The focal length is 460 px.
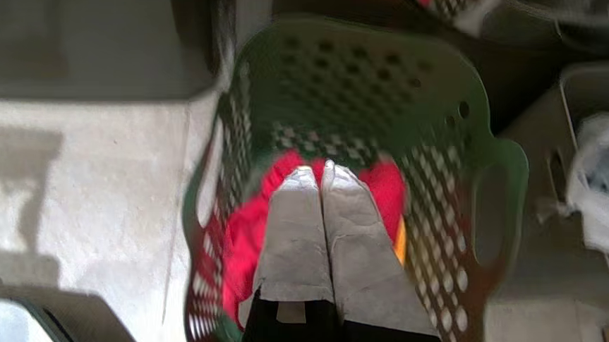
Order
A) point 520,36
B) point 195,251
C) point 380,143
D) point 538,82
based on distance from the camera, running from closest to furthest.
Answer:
point 195,251 → point 520,36 → point 538,82 → point 380,143

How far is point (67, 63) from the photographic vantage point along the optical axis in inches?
24.75

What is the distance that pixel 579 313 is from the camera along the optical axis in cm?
75.0

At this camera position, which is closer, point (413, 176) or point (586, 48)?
point (586, 48)

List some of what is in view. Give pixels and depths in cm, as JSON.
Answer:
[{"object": "red garment", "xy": [251, 226], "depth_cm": 54.7}, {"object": "basket", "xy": [370, 77], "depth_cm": 56.7}]

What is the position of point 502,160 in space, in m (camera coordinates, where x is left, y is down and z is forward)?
(-0.185, -0.010, 0.439)

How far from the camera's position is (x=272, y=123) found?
2.125 feet

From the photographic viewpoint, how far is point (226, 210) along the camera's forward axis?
1.791 ft

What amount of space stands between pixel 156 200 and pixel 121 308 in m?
0.170

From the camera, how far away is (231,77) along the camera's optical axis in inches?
17.74

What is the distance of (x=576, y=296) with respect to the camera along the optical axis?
548 millimetres

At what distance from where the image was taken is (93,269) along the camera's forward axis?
2.132ft

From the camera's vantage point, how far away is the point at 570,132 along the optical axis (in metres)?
0.507

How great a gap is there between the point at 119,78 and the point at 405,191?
0.451 metres

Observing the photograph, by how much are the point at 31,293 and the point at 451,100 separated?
2.063ft

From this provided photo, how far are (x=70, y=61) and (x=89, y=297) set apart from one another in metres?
0.337

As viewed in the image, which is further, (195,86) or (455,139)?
(195,86)

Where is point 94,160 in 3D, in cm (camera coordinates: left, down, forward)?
(33.5, -1.7, 70.9)
